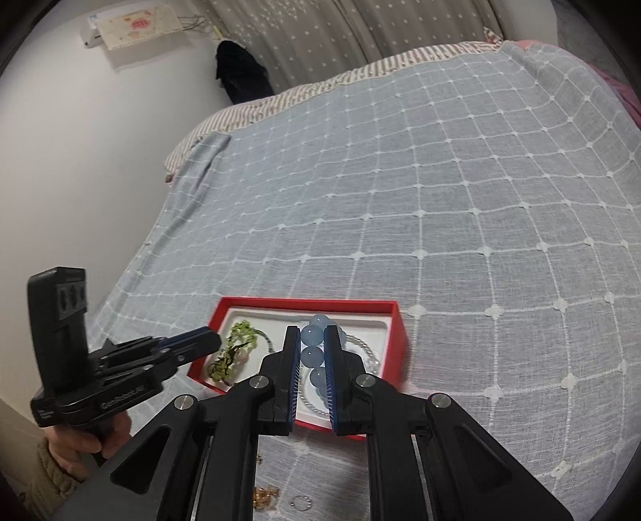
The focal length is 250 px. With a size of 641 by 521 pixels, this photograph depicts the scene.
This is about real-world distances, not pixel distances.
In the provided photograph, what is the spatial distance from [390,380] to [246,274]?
10.55 inches

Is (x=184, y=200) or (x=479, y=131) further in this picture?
(x=184, y=200)

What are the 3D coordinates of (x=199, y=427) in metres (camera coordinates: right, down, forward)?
(-0.036, 0.050, 0.060)

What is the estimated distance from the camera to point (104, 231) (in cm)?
113.1

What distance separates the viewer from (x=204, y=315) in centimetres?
34.1

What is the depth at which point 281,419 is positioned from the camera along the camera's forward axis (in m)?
0.067

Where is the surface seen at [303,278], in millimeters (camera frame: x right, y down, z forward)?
(-11, 10, 297)

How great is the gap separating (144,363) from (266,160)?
688 mm

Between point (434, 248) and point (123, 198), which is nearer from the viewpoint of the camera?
point (434, 248)

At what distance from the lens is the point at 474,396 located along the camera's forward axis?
134 millimetres

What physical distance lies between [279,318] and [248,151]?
0.727 metres

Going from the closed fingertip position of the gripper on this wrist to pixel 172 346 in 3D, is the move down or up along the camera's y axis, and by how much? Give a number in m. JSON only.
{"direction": "down", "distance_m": 0.021}

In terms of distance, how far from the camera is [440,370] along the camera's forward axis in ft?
0.531

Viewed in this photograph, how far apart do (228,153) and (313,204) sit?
0.599m

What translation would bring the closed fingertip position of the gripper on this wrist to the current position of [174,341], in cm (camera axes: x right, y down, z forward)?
(-11.0, 2.0, 3.8)

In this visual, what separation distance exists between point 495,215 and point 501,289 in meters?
0.106

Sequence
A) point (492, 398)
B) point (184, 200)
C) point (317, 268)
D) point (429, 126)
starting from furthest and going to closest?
point (184, 200)
point (429, 126)
point (317, 268)
point (492, 398)

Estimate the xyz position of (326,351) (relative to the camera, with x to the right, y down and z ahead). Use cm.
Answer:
(0.6, 3.5, 10.1)

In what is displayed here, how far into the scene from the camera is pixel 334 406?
0.072 metres

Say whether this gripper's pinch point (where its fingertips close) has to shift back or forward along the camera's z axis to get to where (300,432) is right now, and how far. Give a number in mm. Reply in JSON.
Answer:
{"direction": "forward", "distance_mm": 49}

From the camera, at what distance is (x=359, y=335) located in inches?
6.77

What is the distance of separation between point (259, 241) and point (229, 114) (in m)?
0.790

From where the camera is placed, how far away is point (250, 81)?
1848 mm

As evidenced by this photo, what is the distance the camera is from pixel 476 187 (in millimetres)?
269

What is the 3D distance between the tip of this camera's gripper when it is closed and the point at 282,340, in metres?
0.083

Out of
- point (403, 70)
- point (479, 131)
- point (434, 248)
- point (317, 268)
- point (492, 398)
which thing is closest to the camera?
point (492, 398)

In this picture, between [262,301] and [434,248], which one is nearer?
[262,301]
